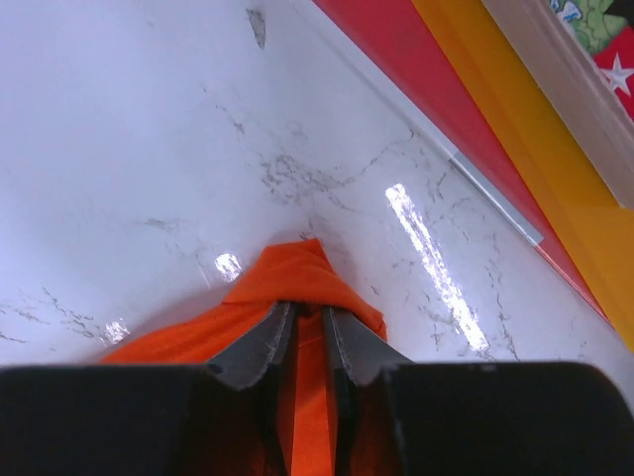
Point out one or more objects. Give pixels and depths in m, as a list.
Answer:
- shirt (297, 273): 0.139 m

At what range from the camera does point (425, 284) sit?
153 mm

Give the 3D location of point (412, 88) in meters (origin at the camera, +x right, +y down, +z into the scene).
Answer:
(0.030, -0.046, 0.117)

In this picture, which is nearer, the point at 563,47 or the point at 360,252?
the point at 563,47

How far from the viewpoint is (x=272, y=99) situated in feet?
0.446

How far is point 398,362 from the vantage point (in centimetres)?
7.7

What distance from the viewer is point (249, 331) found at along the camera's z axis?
0.097 m

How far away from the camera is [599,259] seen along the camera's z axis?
127 mm

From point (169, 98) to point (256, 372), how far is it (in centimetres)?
10.7

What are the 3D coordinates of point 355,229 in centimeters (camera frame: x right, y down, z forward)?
(1.5, -0.4, 14.8)

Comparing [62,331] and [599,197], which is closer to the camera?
[599,197]

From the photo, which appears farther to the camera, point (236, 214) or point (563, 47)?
point (236, 214)

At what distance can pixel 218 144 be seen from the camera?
0.462 feet

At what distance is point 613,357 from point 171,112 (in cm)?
20.0

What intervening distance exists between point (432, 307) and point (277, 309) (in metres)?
0.069

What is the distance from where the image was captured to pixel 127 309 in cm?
16.1

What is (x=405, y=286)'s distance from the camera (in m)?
0.153

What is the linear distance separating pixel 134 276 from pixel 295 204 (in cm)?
7.3
